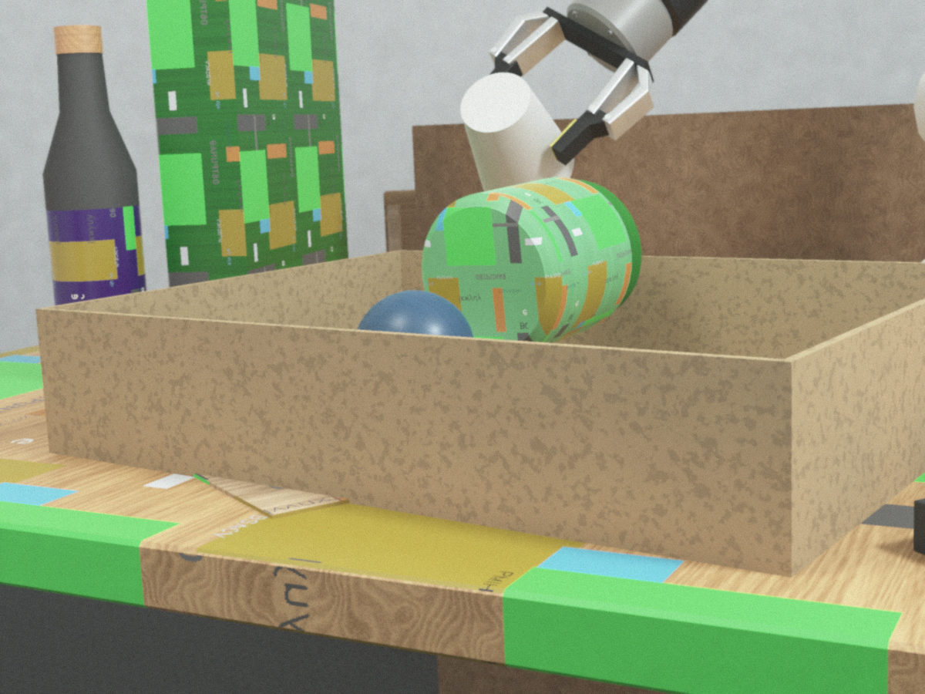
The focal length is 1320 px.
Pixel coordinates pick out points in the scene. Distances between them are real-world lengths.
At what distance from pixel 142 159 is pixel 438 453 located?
365.5 cm

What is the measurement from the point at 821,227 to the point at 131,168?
80.0 cm

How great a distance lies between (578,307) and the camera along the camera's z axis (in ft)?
2.236

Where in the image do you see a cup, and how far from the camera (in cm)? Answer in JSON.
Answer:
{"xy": [509, 133], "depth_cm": 90.1}

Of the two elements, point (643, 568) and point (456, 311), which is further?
point (456, 311)

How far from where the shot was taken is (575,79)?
12.966ft

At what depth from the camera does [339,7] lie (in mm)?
3925

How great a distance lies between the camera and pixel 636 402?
1.561 ft

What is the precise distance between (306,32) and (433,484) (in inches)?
21.52

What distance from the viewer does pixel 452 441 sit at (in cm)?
52.7

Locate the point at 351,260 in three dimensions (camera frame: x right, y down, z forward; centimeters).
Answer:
(-7.2, -5.7, 86.3)

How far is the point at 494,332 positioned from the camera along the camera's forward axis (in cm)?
68.3

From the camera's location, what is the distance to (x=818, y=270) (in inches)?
28.94

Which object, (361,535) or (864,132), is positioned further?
(864,132)

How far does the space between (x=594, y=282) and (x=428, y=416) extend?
186 millimetres

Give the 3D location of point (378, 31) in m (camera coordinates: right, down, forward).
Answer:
(-0.252, -0.942, 3.935)

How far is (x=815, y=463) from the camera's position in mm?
464

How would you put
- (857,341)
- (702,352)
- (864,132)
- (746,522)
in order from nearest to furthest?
(746,522), (857,341), (702,352), (864,132)
